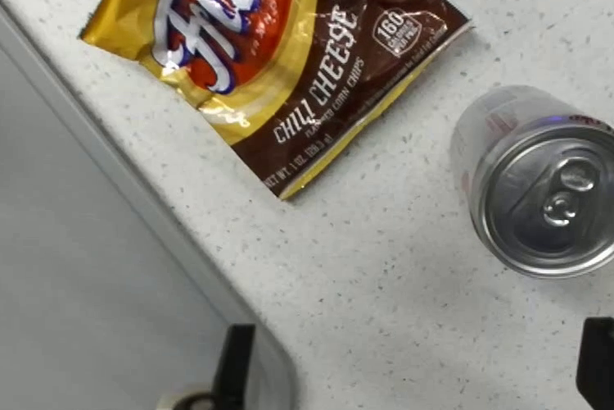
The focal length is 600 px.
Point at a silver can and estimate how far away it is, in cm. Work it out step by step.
Position in the image: (547, 166)
Opposite edges: (505, 262), (581, 112)
Apparent span = sqrt((581 - 505)^2 + (262 - 112)^2) = 168 px
Physical span ≈ 5.3 cm
Depth = focal length * physical span / apparent span = 600 * 5.3 / 168 = 18.9 cm
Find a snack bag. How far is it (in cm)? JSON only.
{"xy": [291, 61], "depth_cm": 26.5}
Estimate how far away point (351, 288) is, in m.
0.325
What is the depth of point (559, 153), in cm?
18.9
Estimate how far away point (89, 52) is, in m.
0.293
